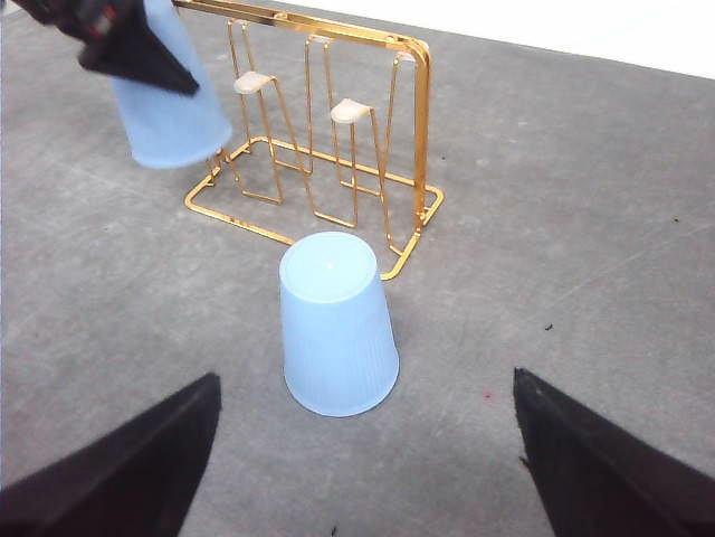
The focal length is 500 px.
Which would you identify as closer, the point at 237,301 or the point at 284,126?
the point at 237,301

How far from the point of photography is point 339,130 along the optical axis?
56.9cm

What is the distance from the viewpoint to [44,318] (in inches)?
15.97

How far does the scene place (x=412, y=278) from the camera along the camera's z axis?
42.0 centimetres

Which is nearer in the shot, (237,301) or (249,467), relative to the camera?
(249,467)

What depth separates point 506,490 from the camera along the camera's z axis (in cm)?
30.5

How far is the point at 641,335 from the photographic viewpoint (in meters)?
0.376

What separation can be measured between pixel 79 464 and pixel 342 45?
2.355 ft

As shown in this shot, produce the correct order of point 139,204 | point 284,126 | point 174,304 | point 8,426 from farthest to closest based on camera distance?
point 284,126 → point 139,204 → point 174,304 → point 8,426

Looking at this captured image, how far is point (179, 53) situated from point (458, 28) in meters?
0.475

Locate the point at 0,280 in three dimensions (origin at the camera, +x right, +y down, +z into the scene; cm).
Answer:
(-31.4, 1.1, 43.4)

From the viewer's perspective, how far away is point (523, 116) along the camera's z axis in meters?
0.573

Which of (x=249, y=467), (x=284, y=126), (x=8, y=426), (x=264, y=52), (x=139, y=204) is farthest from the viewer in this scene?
(x=264, y=52)

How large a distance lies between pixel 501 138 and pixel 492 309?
9.23 inches

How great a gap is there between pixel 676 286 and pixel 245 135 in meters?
0.448

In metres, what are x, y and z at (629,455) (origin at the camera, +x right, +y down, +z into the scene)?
(0.043, 0.031, 0.084)

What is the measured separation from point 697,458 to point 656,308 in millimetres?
117

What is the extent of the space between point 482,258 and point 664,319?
14.3cm

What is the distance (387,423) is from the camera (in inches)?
13.24

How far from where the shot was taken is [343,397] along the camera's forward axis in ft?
1.069

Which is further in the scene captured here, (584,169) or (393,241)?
(584,169)

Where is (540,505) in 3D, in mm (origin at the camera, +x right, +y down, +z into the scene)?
(102, 140, 299)

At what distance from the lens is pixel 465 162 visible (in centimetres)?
52.1
